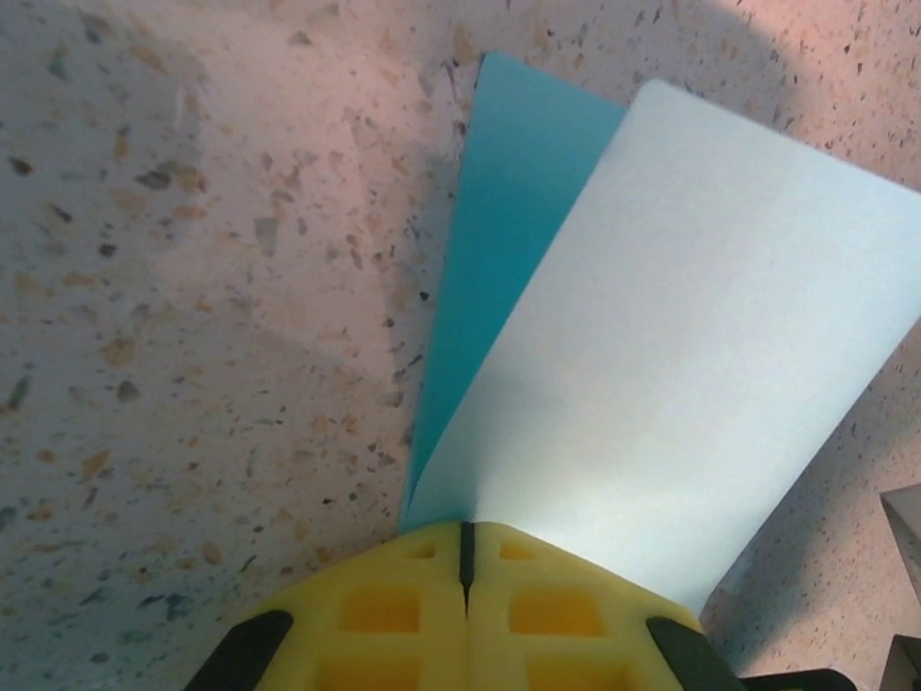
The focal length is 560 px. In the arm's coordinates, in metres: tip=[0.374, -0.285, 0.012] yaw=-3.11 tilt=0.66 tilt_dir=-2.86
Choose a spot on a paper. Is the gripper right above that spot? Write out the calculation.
Paper: pixel (677, 375)
Spot straight below the gripper: (460, 543)
Offset right in the picture ≈ 0.048 m
Offset up in the picture ≈ 0.022 m
Picture right, in the arm's axes = (cos(yaw), sin(yaw)) = (cos(-3.11), sin(-3.11)) = (-1.000, -0.032)
Picture up, in the arm's axes = (-sin(yaw), cos(yaw)) = (0.032, -1.000)
Move = offset right × picture right + offset up × picture up = 0.048 × (-1.000, -0.032) + 0.022 × (0.032, -1.000) = (-0.047, -0.024) m
Goal = tip + move = (0.374, -0.285) + (-0.047, -0.024) = (0.327, -0.309) m
Length of the move = √((-0.047)² + (-0.024)²) = 0.053 m
Lined up (within 0.02 m)? 0.053 ≥ 0.02, so no
